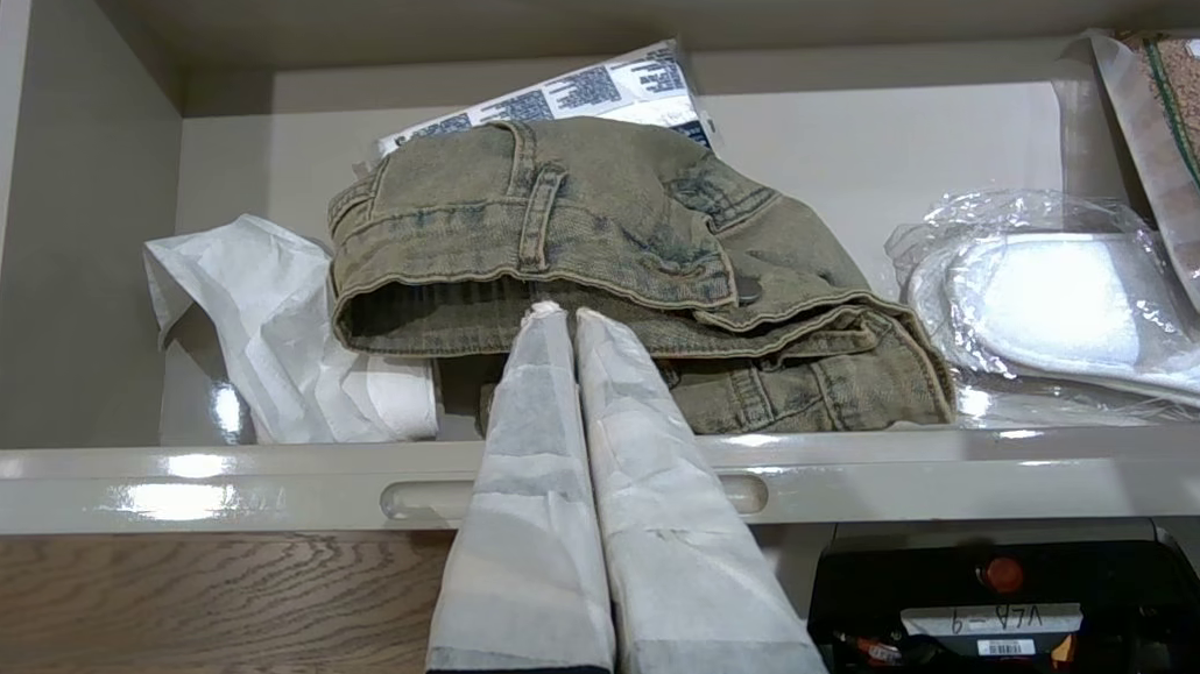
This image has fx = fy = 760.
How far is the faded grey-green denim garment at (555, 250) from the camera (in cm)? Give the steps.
True size: about 27.7 cm
Endpoints: (335, 198), (925, 338)
Apparent size = sqrt((925 - 335)^2 + (338 - 198)^2) = 606 px
Depth = focal length * true size / apparent size = 760 * 27.7 / 606 = 34.7 cm
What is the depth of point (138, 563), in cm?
85.4
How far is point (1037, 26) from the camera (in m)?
0.486
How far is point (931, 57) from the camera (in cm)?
50.0
